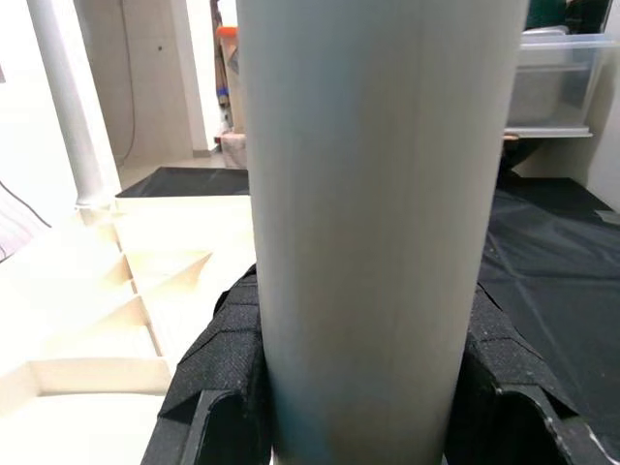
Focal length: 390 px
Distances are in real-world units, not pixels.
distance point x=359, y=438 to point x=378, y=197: 3.8 centimetres
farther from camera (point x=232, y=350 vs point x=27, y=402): point x=27, y=402
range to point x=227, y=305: 7.3 centimetres
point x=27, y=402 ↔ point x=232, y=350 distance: 30.0 centimetres
